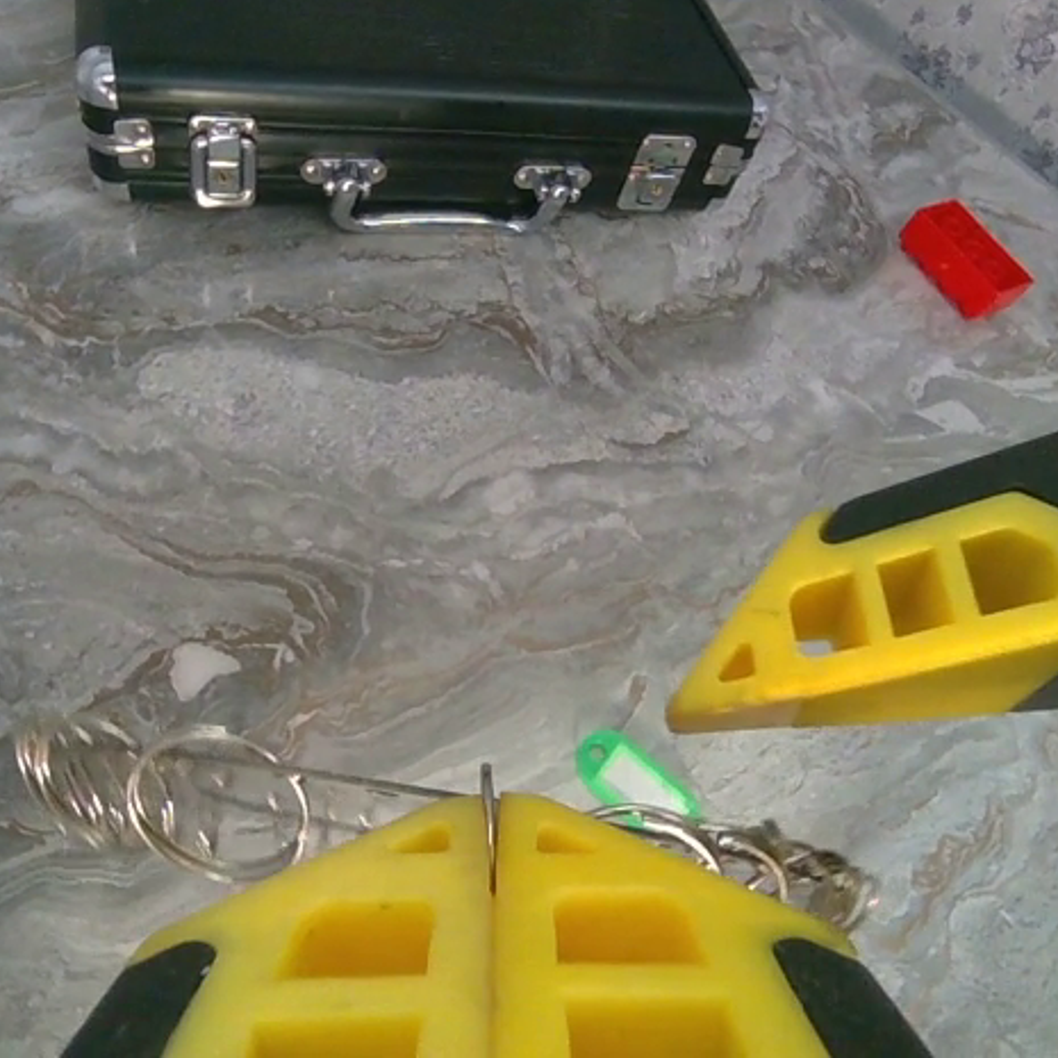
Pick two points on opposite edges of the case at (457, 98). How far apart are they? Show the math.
Real size ≈ 29.2 cm
Opposite edges: (80, 98), (765, 98)
Size in pixels = 765 − 80 = 685 px
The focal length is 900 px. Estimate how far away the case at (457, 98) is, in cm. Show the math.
Distance = focal length × real size / size in pixels = 900 × 29.2 / 685 = 38.4 cm
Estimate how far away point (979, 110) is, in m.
0.647
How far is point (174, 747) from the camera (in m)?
0.276
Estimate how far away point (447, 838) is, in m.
0.081
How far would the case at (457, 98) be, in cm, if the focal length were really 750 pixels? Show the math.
Distance = focal length × real size / size in pixels = 750 × 29.2 / 685 = 32.0 cm
